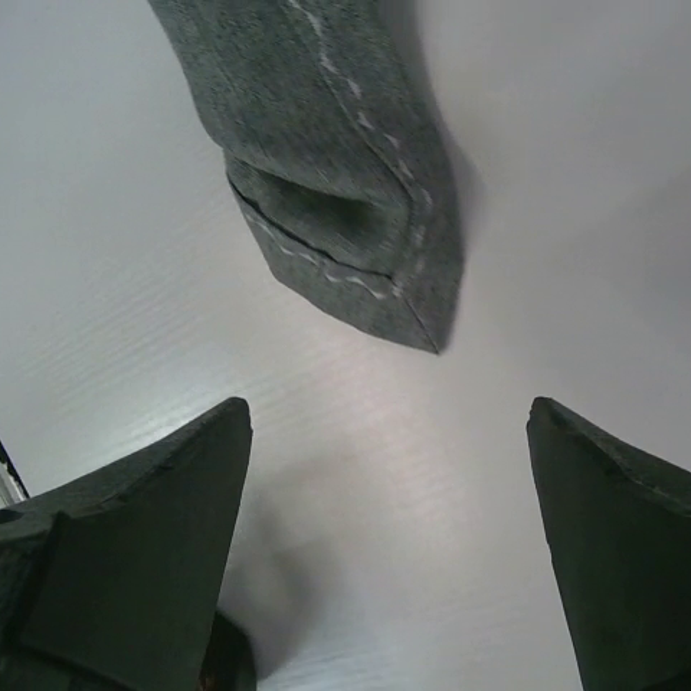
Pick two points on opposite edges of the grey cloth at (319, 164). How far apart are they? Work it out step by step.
Actual size ≈ 7.3 cm
Endpoints: (238, 201), (428, 115)
Apparent size = √((428 − 238)² + (201 − 115)²) = 209 px
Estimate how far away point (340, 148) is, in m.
0.180
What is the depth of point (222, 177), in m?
0.225
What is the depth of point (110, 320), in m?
0.266
